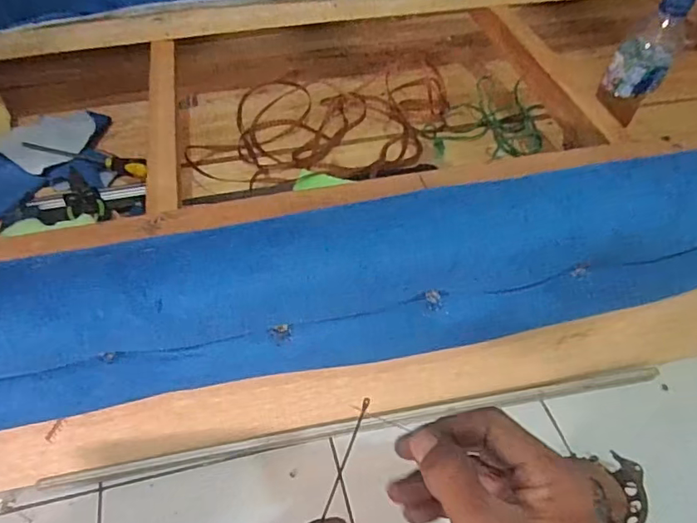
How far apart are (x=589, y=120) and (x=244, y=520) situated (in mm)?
624

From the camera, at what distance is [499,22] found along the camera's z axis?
2.543ft

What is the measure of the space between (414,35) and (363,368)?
2.283 ft

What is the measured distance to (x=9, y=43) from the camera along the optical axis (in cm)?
66.5

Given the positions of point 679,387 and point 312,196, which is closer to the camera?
point 312,196

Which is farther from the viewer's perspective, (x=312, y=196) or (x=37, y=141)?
(x=37, y=141)

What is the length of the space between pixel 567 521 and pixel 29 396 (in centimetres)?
41.7

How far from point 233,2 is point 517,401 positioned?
0.673 m

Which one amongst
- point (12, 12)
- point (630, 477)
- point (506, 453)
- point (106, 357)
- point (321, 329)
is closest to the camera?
point (506, 453)

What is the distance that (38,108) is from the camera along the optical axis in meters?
0.793

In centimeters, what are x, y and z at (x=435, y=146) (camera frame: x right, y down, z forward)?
(12.4, -16.5, 76.0)

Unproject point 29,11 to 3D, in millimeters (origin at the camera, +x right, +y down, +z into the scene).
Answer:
(-428, -335, 675)

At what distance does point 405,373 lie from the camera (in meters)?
0.650

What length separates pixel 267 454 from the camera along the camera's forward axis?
652mm

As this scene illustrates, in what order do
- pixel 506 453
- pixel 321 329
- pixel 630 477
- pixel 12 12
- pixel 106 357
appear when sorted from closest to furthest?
1. pixel 506 453
2. pixel 106 357
3. pixel 321 329
4. pixel 630 477
5. pixel 12 12

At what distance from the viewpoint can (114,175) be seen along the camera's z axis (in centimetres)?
71.4

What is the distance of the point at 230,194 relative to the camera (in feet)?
2.242

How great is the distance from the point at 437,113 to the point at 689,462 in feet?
1.939

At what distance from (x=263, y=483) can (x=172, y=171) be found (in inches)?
15.42

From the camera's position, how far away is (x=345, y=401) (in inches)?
25.34

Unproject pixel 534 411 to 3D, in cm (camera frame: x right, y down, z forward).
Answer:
(24.9, 20.3, 71.3)

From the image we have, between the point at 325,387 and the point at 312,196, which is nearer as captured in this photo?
the point at 312,196

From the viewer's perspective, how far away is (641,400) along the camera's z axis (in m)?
0.748
